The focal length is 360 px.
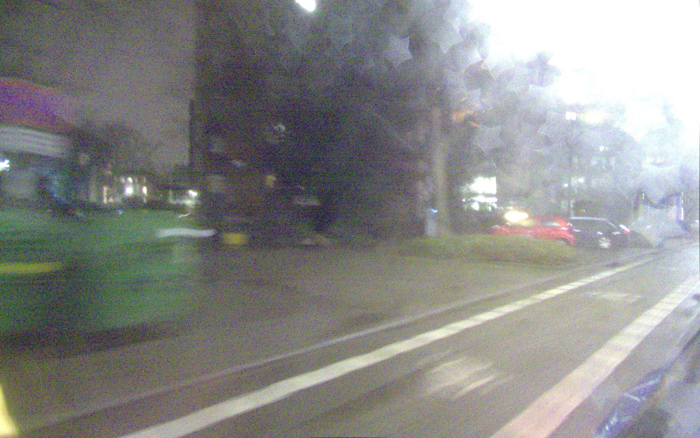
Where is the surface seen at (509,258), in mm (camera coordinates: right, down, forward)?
(4958, 1268, 10934)

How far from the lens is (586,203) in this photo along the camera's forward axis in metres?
46.4

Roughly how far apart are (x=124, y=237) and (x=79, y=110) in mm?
2837

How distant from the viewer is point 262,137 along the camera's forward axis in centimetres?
2174

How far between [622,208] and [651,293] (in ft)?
134

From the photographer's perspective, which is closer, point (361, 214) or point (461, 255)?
point (461, 255)

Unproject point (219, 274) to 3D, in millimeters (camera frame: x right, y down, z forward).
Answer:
(-2968, 1358, 8531)

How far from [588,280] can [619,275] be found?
1399mm

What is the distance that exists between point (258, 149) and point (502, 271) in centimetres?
1325

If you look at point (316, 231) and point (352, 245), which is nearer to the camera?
point (352, 245)

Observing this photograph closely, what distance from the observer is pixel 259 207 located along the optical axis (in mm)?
21710

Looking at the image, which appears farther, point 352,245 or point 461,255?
point 352,245

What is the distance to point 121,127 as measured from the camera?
70005 mm

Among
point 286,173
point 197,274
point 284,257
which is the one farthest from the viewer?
point 286,173

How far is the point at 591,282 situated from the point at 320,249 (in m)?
8.38

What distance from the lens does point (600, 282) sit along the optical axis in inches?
328

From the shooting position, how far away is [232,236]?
14.9 m

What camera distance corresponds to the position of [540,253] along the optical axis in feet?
35.0

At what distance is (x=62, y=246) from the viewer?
4.27 metres

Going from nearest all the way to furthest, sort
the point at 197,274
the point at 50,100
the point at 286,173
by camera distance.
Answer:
the point at 50,100
the point at 197,274
the point at 286,173

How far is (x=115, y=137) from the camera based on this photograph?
68669 mm

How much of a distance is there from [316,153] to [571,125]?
63398 mm

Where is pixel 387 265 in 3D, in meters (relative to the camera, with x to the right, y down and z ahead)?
(1.19, 1.37, 10.19)
